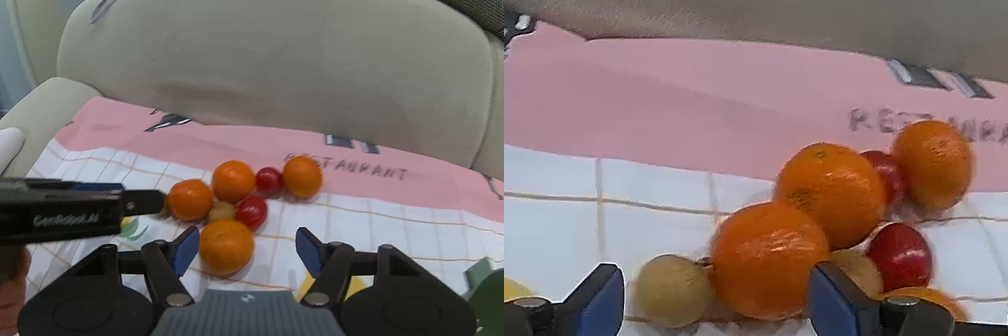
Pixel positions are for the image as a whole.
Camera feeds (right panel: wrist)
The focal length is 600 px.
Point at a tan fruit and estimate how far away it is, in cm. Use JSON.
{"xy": [673, 290], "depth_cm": 18.9}
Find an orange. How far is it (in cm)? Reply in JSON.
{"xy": [770, 259], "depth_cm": 19.3}
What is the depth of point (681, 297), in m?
0.19
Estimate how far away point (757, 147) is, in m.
0.28
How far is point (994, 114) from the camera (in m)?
0.36
